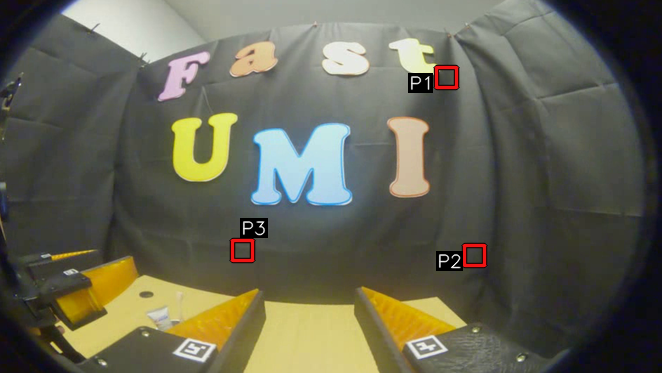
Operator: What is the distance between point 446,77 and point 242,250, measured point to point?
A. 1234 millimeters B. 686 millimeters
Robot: A
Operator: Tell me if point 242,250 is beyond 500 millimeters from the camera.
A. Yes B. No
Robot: A
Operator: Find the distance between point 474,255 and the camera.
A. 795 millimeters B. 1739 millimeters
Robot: A
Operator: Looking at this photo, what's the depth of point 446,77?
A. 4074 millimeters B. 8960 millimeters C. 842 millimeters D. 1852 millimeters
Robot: C
